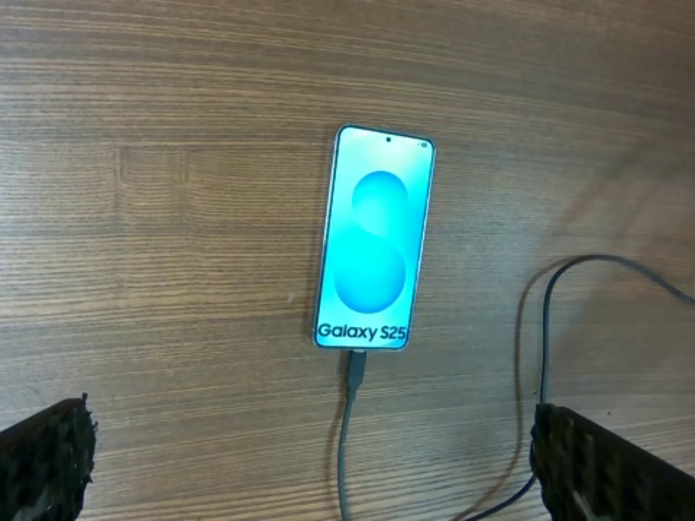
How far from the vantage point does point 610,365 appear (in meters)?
0.420

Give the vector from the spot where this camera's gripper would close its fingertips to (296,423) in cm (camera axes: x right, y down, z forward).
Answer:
(-2.9, 7.8, 22.7)

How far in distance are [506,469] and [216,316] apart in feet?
0.899

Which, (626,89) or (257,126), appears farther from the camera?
(626,89)

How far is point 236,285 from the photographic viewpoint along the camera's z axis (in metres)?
0.295

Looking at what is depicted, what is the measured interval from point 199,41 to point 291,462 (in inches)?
10.99

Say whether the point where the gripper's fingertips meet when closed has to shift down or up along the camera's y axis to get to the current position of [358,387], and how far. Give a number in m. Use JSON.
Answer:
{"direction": "down", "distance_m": 0.056}

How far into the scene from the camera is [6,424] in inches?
10.15

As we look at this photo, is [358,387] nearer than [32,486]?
No

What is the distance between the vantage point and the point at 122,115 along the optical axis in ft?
0.851

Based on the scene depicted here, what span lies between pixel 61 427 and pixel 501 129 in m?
0.338

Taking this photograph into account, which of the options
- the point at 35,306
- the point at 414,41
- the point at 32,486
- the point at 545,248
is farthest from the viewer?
the point at 545,248

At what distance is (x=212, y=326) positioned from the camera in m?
0.293

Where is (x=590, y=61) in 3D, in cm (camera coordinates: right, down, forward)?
(18.6, -15.3, 36.9)

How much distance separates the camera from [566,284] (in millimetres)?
390

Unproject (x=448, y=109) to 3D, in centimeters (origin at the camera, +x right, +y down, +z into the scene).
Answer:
(7.0, -10.6, 33.2)

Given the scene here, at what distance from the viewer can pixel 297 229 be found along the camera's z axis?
304mm

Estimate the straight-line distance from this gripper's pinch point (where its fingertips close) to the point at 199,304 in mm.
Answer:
212

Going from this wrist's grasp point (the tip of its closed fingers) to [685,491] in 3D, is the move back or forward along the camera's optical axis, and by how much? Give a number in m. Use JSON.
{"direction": "back", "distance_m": 0.031}

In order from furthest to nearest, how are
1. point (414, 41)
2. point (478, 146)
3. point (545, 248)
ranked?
point (545, 248), point (478, 146), point (414, 41)

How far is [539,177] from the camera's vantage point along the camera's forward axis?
366 millimetres

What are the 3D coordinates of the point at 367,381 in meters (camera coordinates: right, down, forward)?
(0.013, 0.086, 0.337)

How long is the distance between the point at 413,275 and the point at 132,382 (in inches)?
7.66

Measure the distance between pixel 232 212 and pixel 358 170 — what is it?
0.279 ft

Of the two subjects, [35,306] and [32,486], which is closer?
[32,486]

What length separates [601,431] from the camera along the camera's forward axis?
8.2 centimetres

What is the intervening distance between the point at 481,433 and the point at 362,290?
16.5 cm
